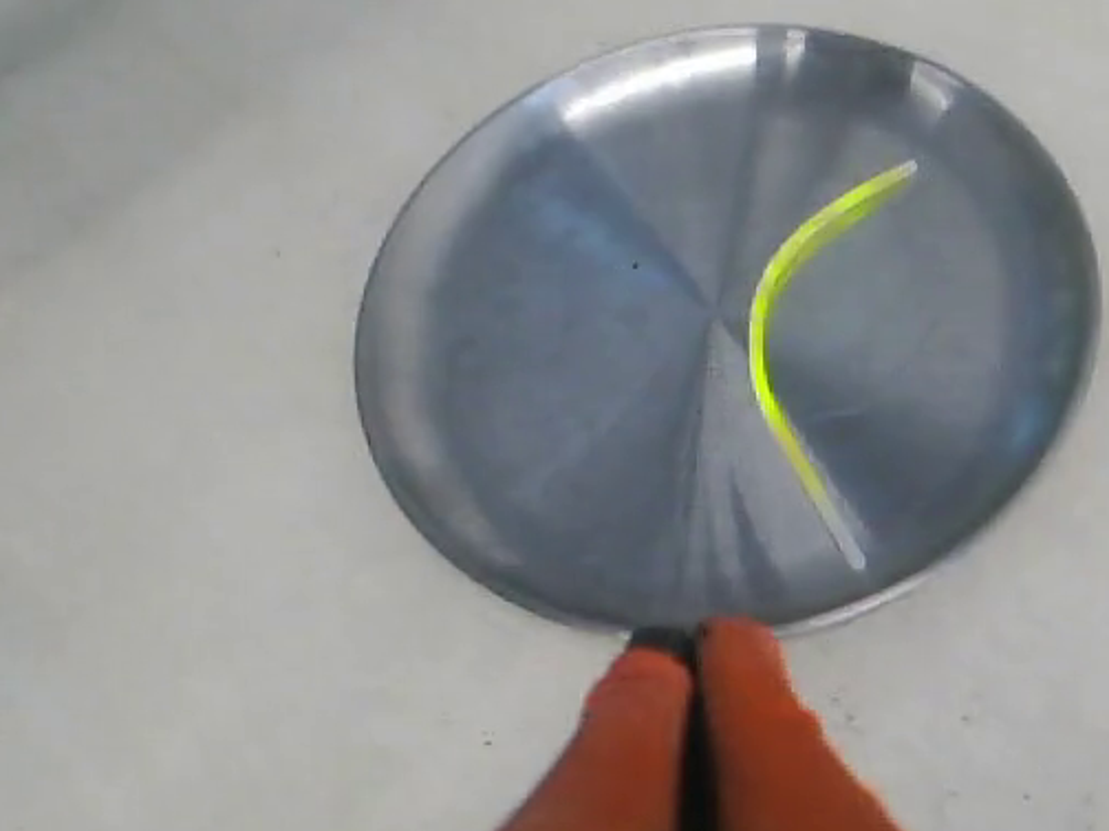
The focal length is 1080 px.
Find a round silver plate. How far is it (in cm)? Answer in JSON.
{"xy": [567, 430], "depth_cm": 37.9}
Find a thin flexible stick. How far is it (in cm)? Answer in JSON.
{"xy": [867, 197], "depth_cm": 40.5}
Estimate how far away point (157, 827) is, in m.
0.338
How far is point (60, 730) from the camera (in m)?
0.359
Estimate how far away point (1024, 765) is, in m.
0.305
